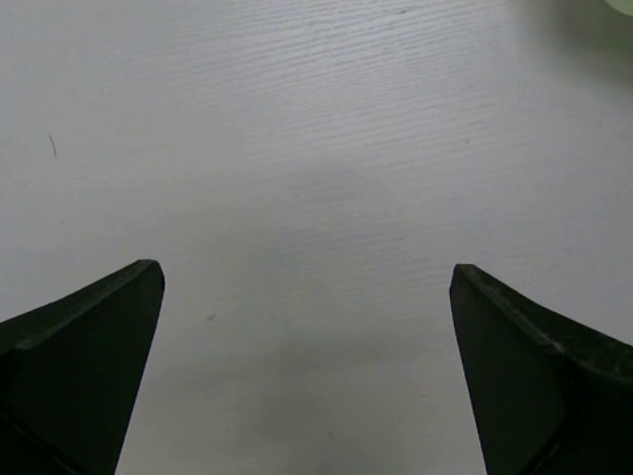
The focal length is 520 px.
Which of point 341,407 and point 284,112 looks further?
point 341,407

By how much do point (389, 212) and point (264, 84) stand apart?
108 millimetres

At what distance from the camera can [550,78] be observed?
1.003 ft

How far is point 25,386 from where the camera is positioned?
86 millimetres

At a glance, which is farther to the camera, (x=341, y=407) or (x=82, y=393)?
(x=341, y=407)

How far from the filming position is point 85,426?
0.107 meters

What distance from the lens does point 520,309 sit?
10.4 centimetres

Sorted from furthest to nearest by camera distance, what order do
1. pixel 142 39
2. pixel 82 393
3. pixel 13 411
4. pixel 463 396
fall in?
pixel 463 396 > pixel 142 39 > pixel 82 393 > pixel 13 411

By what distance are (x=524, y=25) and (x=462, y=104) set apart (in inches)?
2.33

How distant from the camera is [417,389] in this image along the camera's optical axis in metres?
0.328

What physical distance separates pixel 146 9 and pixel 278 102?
0.096 metres

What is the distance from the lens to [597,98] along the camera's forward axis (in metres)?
0.307

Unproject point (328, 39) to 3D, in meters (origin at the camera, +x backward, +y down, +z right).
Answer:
(-0.305, -0.118, 0.007)

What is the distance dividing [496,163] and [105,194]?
23.9cm

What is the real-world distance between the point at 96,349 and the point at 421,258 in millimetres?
236

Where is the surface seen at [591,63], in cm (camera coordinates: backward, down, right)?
(-30.4, -10.5, 16.5)

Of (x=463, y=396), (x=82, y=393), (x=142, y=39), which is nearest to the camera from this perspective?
(x=82, y=393)

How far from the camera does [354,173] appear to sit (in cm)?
31.3

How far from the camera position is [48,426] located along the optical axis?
92mm

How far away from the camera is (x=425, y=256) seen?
1.045ft

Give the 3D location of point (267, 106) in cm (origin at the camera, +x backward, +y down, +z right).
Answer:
(-31.0, -7.8, -2.9)

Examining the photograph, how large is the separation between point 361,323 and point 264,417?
8.5 centimetres
